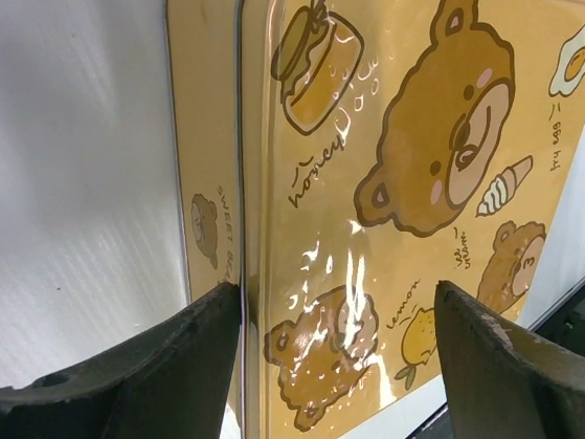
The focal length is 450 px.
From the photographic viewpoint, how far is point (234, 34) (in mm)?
117

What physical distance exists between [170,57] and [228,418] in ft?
0.580

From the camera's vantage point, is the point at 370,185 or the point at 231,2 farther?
the point at 370,185

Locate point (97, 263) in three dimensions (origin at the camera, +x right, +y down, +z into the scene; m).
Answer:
(-0.071, 0.016, 0.175)

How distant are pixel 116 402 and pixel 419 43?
0.120 meters

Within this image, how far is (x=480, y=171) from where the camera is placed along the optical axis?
7.00 inches

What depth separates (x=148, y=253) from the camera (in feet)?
0.602

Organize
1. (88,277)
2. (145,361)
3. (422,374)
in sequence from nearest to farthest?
(145,361), (88,277), (422,374)

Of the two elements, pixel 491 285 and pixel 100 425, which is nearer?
pixel 100 425

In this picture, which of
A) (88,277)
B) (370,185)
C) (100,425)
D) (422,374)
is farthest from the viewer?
(422,374)

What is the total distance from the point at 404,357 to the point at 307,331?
6.8cm

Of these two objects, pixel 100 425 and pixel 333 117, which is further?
pixel 333 117

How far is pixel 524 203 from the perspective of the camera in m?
0.209

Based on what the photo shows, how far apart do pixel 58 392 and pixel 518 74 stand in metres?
0.175

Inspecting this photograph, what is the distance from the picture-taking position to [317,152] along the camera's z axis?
0.419ft

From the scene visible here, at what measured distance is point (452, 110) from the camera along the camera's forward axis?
154mm

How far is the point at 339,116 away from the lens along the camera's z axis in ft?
0.417

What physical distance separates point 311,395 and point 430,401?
0.232m

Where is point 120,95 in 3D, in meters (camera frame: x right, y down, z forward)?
(-0.057, -0.041, 0.160)

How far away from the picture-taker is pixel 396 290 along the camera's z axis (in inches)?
6.94

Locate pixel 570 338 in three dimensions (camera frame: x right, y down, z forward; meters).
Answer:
(0.280, 0.120, 0.421)

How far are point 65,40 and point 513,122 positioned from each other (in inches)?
6.40

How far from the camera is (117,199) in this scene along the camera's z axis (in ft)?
0.560
